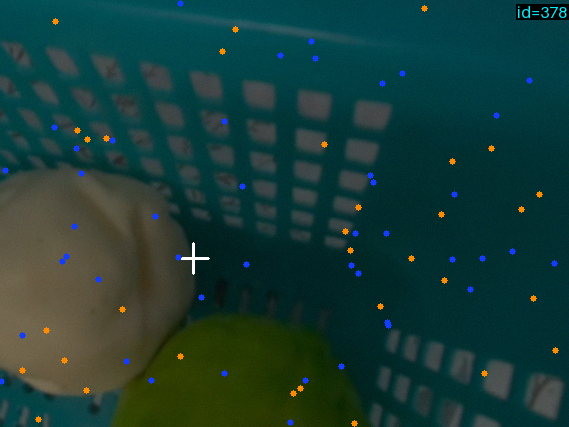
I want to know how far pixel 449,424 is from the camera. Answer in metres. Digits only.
0.127
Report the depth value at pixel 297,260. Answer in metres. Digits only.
0.185
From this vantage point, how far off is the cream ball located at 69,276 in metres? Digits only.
0.127
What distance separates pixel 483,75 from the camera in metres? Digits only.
0.092
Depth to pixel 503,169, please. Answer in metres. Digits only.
0.107
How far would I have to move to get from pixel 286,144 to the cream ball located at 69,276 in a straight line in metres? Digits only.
0.059
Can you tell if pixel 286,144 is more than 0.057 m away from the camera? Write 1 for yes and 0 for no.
1
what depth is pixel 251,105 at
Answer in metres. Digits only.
0.111
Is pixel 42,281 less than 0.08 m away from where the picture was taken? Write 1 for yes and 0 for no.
0
